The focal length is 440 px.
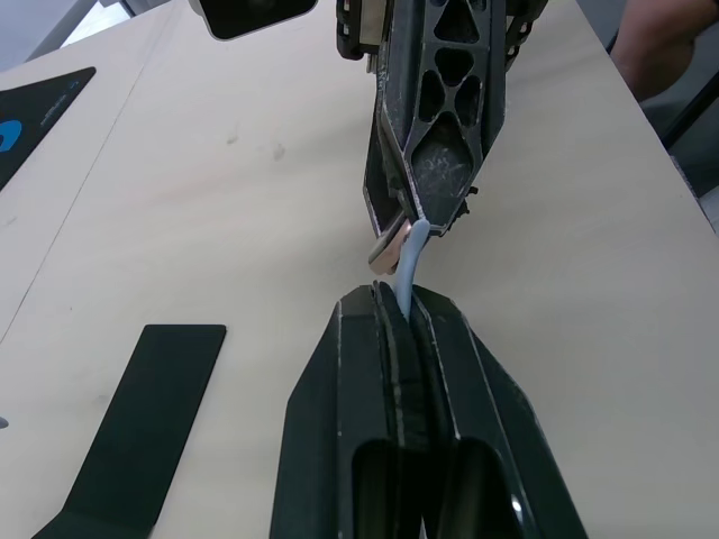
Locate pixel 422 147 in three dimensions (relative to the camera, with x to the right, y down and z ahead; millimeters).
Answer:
(14, -26, 91)

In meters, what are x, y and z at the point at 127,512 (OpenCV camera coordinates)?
(-0.092, 0.098, 0.178)

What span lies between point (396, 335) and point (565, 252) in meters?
0.131

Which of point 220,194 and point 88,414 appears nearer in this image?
point 88,414

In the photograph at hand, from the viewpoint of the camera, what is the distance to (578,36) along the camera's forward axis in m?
0.253

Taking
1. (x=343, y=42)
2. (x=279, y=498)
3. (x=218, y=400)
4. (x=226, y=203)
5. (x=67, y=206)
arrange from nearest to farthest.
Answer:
(x=279, y=498) → (x=343, y=42) → (x=218, y=400) → (x=226, y=203) → (x=67, y=206)

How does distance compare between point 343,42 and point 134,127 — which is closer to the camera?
point 343,42

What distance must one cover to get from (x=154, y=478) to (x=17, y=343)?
0.154 m

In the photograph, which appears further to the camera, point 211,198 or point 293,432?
point 211,198

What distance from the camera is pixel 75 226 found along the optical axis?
0.321 metres

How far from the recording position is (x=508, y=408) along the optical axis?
0.201ft

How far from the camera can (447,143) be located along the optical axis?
0.303ft

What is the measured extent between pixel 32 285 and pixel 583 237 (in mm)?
335

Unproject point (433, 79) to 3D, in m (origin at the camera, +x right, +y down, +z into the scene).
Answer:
(0.017, -0.041, 0.094)

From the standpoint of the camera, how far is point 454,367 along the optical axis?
6.4 cm

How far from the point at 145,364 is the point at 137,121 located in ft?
0.843

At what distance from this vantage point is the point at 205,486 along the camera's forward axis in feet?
0.582

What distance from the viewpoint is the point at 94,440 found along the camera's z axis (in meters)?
0.204

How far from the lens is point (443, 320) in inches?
2.94

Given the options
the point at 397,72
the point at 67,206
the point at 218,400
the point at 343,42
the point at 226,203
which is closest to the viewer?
the point at 397,72

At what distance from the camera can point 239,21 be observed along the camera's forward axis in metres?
0.142

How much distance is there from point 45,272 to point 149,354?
0.459 feet

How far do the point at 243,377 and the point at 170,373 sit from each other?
41mm
